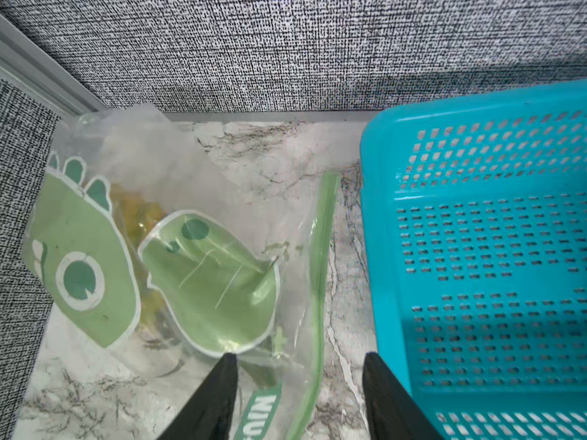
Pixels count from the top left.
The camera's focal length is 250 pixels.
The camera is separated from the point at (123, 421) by 257 mm.
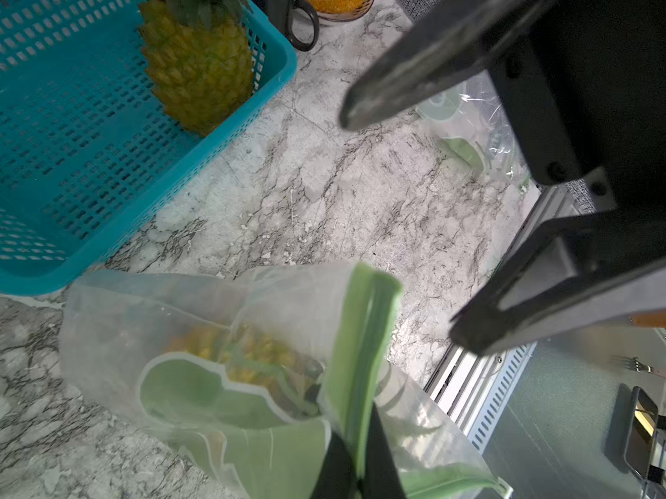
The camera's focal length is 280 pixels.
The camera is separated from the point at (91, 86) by 362 mm.
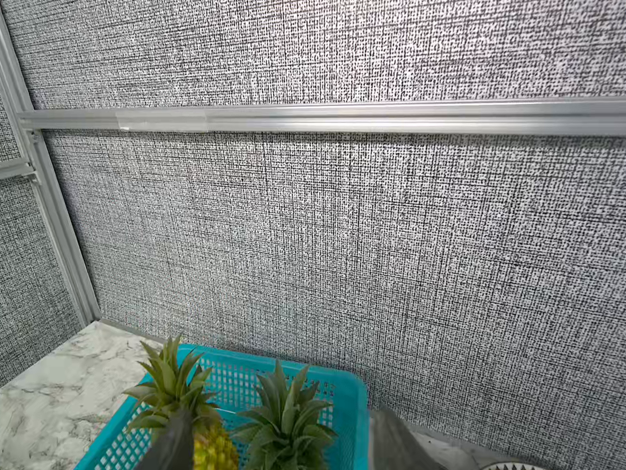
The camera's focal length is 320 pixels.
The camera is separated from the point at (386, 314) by 545 mm.
